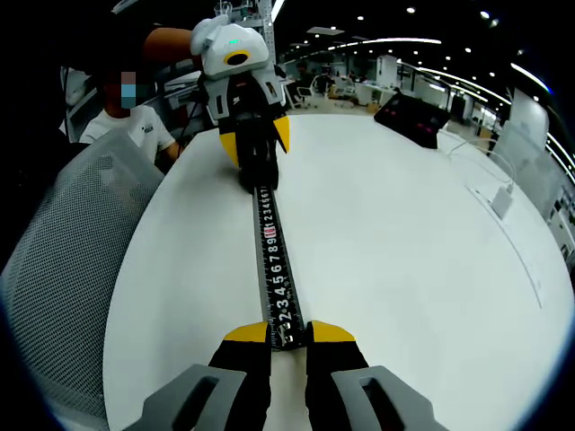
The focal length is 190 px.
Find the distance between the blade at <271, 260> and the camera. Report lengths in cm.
15.7 cm.

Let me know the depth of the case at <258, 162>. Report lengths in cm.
Around 22.2 cm.

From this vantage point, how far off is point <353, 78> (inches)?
Its depth is about 134.9 in.

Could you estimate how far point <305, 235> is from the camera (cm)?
18.6 cm.

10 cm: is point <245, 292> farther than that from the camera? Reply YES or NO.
YES

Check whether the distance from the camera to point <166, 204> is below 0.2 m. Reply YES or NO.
NO

